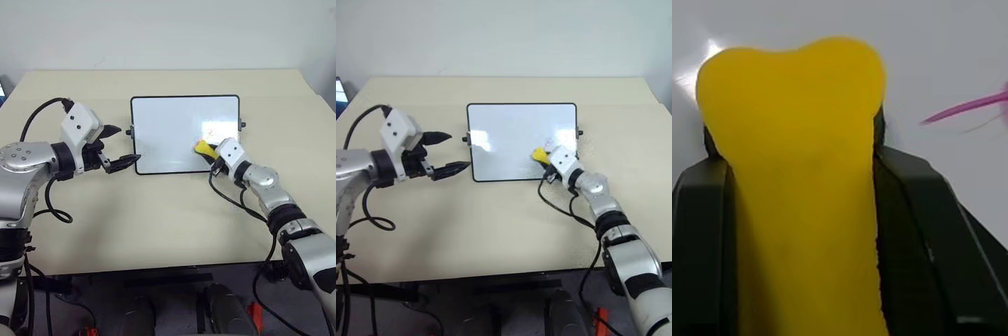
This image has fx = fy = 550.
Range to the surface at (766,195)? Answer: 3.5 inches
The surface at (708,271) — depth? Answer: 2.6 inches
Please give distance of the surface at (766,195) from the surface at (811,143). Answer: 0.5 inches
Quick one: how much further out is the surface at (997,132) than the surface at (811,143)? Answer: 1.3 inches
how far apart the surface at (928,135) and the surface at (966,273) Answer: 2.3 inches
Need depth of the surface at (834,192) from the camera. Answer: 3.5 inches
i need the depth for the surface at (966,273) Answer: 2.8 inches
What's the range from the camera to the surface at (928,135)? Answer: 5.0 inches
